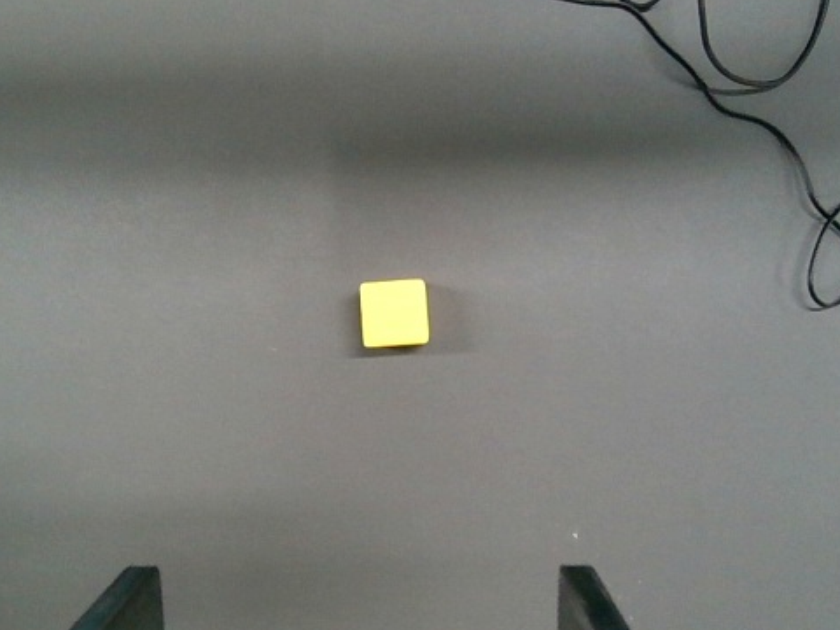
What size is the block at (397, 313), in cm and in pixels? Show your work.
Real span ≈ 5.1 cm
Edges: (360, 316), (427, 311)
Apparent span = √((427 - 360)² + (316 - 311)²) = 67 px
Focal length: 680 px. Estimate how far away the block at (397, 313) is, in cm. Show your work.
Depth = focal length × real span / apparent span = 680 × 5.1 / 67 = 51.8 cm
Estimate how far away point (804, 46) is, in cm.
53.6
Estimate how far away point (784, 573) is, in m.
0.56
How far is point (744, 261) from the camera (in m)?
0.55
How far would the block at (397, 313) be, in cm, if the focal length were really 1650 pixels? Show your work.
Depth = focal length × real span / apparent span = 1650 × 5.1 / 67 = 125.6 cm
